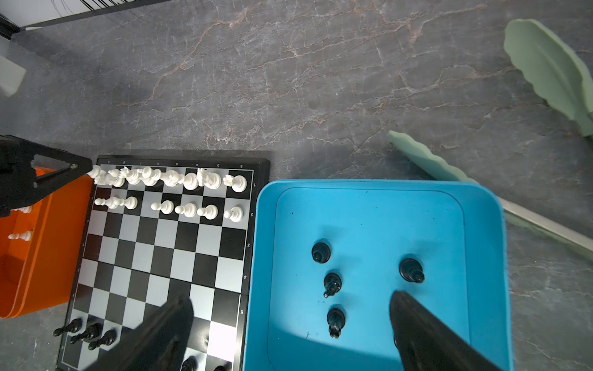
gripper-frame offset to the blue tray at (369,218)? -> 8.3 cm right; 3.6 cm down; 11.0 cm forward
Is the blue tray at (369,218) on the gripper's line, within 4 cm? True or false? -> False
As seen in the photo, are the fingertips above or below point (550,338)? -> Above
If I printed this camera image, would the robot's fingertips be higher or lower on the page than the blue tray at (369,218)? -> Lower
